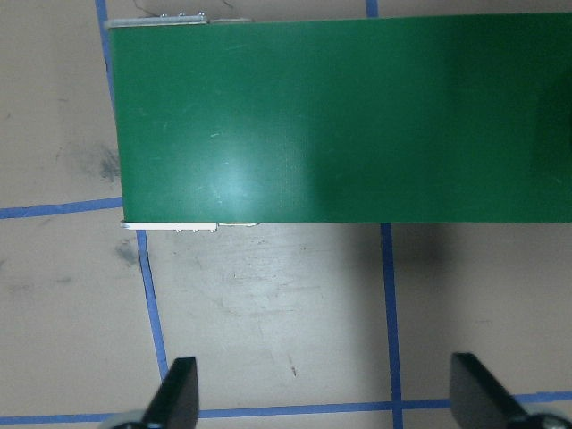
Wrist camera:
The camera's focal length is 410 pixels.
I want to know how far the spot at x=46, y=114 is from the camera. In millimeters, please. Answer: 402 millimeters
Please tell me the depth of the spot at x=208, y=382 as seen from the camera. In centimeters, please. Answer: 44.0 centimeters
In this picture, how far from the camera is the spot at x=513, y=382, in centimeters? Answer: 41.6 centimeters
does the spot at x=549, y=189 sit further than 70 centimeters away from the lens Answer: no
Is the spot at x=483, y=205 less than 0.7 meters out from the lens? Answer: yes
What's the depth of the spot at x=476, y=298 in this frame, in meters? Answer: 0.402 meters
